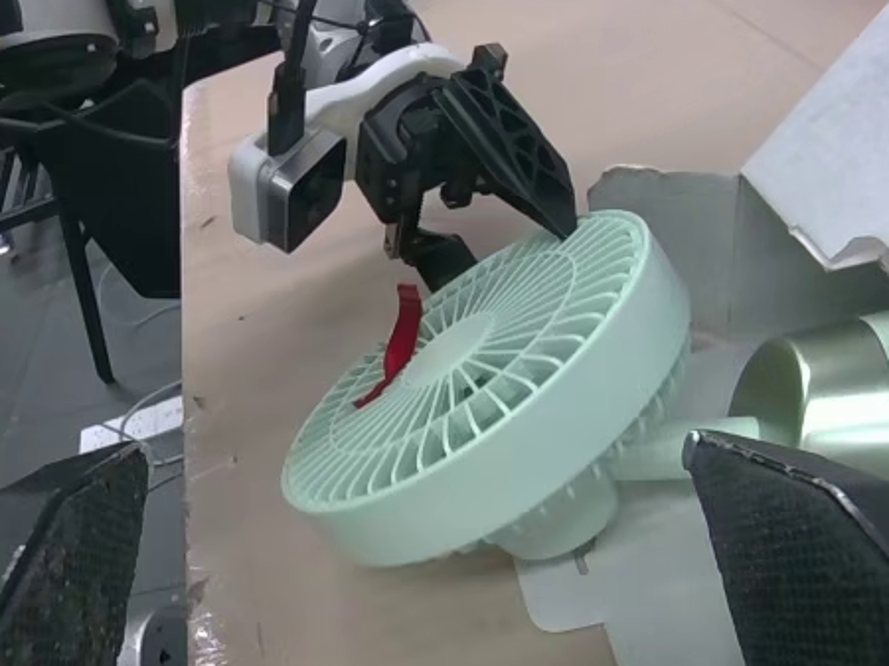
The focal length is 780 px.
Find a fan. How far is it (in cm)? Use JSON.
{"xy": [544, 366], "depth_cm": 20.2}
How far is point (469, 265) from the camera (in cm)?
33.6
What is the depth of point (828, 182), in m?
0.230
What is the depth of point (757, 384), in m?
0.243
